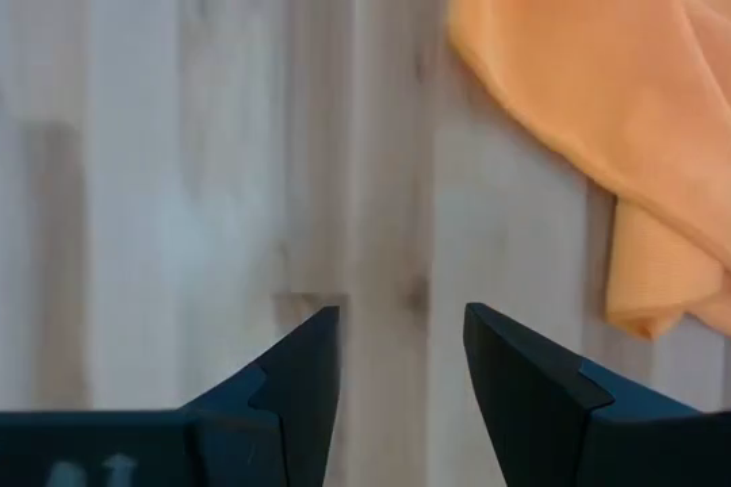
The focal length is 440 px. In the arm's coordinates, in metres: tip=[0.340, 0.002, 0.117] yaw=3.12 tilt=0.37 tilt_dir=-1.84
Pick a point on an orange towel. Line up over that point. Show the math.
Orange towel: at (643, 81)
Where the gripper would land: (358, 287)
Gap right in the picture: about 0.143 m
Gap up in the picture: about 0.105 m
Picture right, in the arm's axes = (cos(yaw), sin(yaw)) = (cos(3.12), sin(3.12)) = (-1.000, 0.022)
Picture up, in the arm's axes = (-sin(yaw), cos(yaw)) = (-0.022, -1.000)
Move = gap right * picture right + gap up * picture up = 0.143 * (-1.000, 0.022) + 0.105 * (-0.022, -1.000) = (-0.145, -0.102) m
New position = tip + move = (0.340, 0.002) + (-0.145, -0.102) = (0.195, -0.100) m
Length of the move = sqrt((-0.145)^2 + (-0.102)^2) = 0.177 m
Lined up before moving (within 0.02 m)? 0.177 >= 0.02, so no
